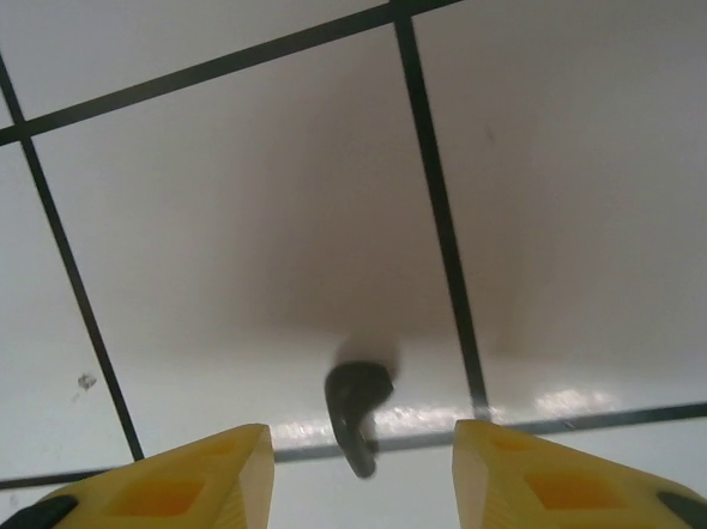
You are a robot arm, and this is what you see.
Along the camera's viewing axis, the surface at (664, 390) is 106 mm out.
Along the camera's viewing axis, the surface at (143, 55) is 111 mm out.
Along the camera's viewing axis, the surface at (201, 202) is 116 mm out.
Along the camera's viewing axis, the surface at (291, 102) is 107 mm out.
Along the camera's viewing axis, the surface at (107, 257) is 125 mm out.
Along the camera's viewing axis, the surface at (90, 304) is 129 mm out.
